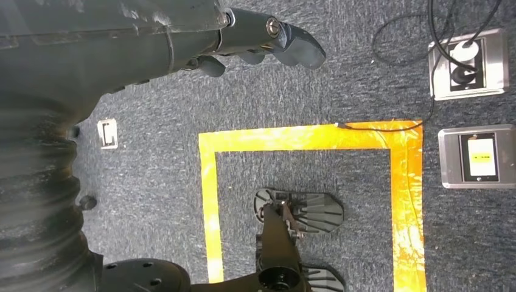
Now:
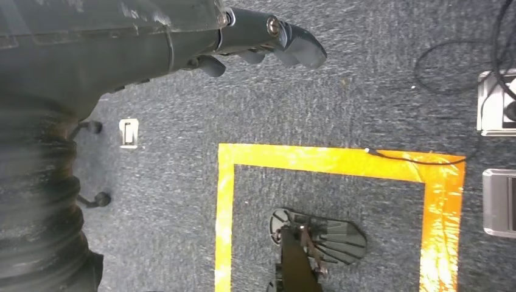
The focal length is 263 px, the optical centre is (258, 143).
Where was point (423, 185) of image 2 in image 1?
[389, 150]
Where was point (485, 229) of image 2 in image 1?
[443, 183]
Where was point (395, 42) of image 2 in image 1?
[353, 20]
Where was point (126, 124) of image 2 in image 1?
[104, 125]
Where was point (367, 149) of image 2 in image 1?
[337, 123]
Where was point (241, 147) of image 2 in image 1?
[220, 135]
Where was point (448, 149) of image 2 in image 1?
[407, 116]
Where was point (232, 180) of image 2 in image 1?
[214, 167]
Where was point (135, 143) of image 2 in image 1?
[116, 143]
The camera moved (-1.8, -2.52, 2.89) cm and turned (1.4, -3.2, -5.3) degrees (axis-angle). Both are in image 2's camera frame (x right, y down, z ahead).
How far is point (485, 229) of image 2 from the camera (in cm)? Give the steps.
In image 1: (443, 183)
Lens distortion: small
Without the rotation = (443, 183) rotated by (-1.4, 3.2, 5.3) degrees = (462, 210)
Shift in x = 462 - 485 = -23 px
Pixels from centre = 462 - 258 = 204 px
Depth = (focal length · move right - pixels from centre · move ahead) / shift = (263 · (-1.8) - 204 · 2.89) / (-23) = (-473.4 - 589.56) / (-23) = -1062.96 / (-23) = 46.2 cm
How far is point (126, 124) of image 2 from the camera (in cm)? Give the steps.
In image 1: (104, 125)
Lens distortion: small
Without the rotation = (104, 125) rotated by (-1.4, 3.2, 5.3) degrees = (125, 119)
Shift in y = 119 - 124 = -5 px, too small to triangulate
Estimated depth ≈ 103.5 cm
